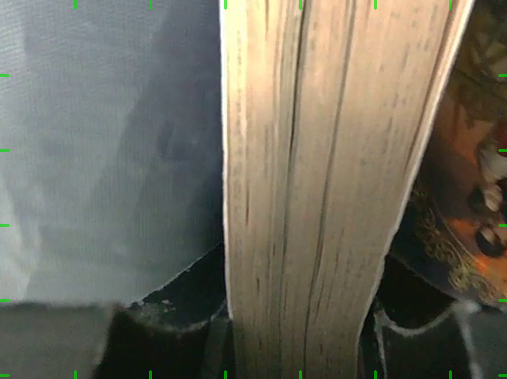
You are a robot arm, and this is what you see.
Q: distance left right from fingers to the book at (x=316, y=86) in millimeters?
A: Right: 3 mm.
